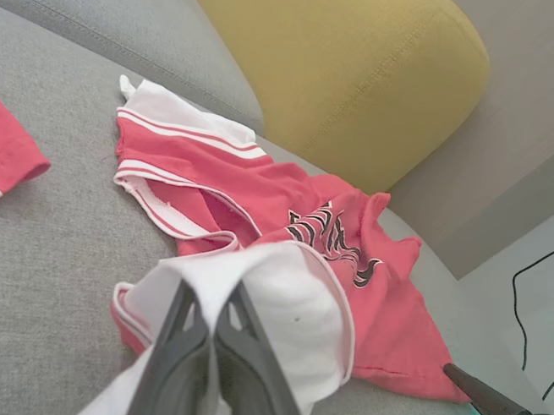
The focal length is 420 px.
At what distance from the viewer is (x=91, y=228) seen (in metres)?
0.204

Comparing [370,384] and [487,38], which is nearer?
[370,384]

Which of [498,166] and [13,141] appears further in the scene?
[498,166]

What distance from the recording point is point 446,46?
28.32 inches

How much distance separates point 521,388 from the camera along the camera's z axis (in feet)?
1.859

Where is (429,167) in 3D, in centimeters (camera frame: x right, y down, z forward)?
(29.9, -8.0, 88.9)

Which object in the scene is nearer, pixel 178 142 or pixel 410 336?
pixel 178 142

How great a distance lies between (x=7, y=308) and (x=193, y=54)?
574 millimetres

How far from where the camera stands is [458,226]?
2.740 feet

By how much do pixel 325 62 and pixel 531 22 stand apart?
0.414 meters

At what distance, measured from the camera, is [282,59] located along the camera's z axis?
32.35 inches

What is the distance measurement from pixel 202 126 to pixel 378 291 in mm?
195

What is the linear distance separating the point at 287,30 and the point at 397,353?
0.688m

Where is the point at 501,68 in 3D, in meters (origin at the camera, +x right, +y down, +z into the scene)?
(0.422, -0.265, 0.859)

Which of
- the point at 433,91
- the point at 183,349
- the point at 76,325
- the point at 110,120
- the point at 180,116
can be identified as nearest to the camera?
the point at 183,349

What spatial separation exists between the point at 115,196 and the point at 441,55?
655 mm

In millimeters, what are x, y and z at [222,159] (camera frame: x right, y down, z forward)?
(-45, -40, 338)

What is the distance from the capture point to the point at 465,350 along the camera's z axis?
0.493 meters

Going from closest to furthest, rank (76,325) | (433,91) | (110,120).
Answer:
(76,325)
(110,120)
(433,91)

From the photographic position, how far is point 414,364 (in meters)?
0.347

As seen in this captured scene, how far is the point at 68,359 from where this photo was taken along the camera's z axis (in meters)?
0.155

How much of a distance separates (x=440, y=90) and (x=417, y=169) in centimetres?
18.5

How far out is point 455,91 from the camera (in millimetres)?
788
